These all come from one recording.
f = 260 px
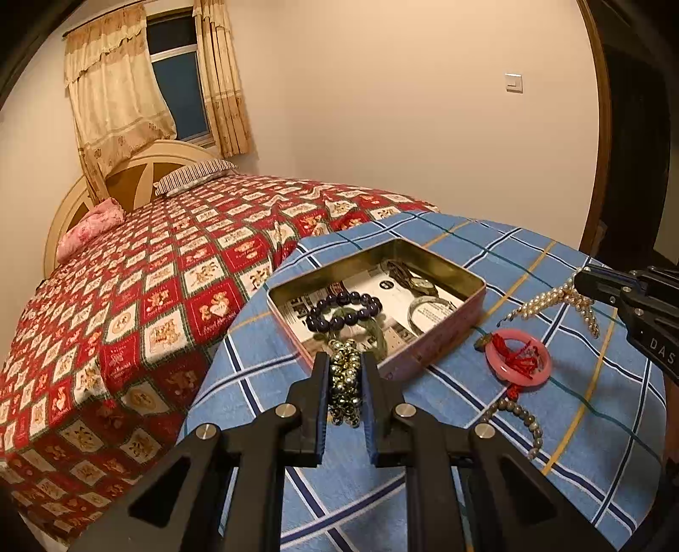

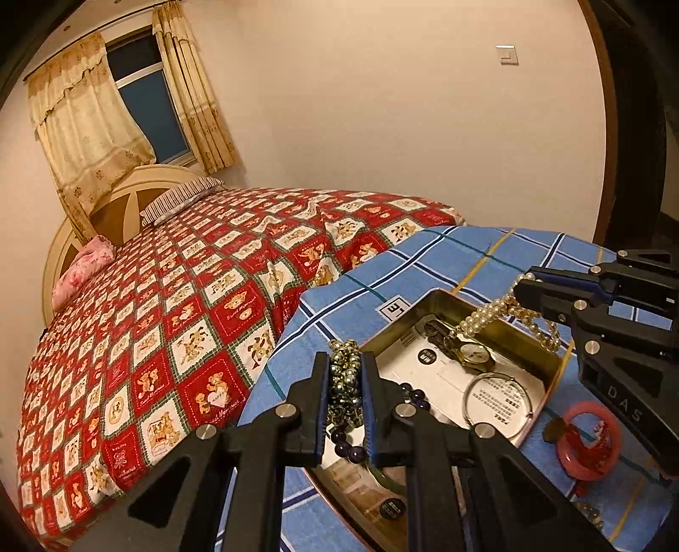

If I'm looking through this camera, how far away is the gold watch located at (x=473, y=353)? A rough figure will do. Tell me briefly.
22 cm from the camera.
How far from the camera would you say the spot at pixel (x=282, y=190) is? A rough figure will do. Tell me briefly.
Looks like 106 cm.
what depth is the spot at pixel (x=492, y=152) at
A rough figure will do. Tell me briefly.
Maybe 96 cm.
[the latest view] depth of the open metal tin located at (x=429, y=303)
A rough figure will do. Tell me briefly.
About 26 cm.
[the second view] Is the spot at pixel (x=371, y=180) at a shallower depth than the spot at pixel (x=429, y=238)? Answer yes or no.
no
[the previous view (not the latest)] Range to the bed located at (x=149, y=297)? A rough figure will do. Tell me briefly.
39 cm.
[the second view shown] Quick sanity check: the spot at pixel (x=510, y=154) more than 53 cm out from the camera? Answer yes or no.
yes
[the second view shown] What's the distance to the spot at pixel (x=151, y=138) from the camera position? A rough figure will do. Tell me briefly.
The spot at pixel (x=151, y=138) sits about 137 cm away.
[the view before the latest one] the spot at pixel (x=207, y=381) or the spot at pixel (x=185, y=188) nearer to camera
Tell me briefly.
It's the spot at pixel (x=207, y=381).
